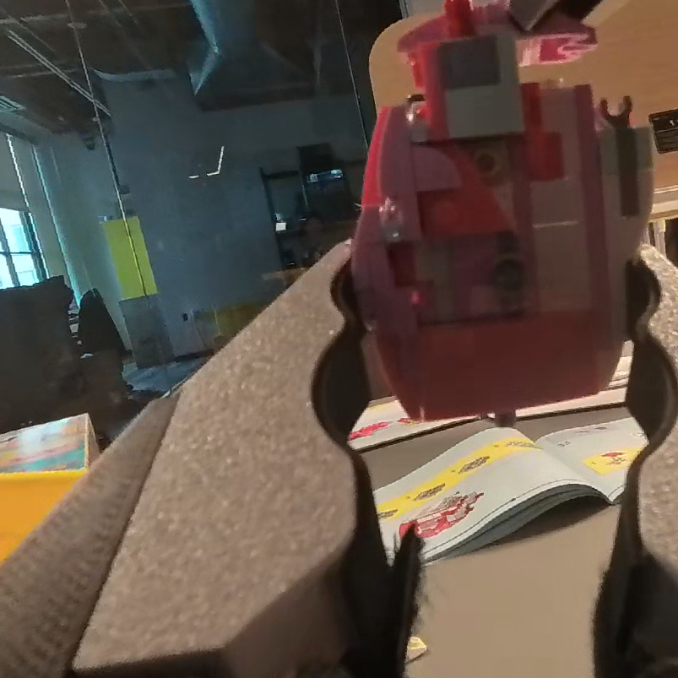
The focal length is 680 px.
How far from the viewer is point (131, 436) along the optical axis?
0.312 ft

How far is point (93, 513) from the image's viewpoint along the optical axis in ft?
0.278

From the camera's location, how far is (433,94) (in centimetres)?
11.2

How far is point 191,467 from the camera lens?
8.9 cm

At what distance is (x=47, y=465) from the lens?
0.525 m

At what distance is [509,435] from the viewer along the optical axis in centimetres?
46.7

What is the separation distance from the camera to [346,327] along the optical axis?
108mm
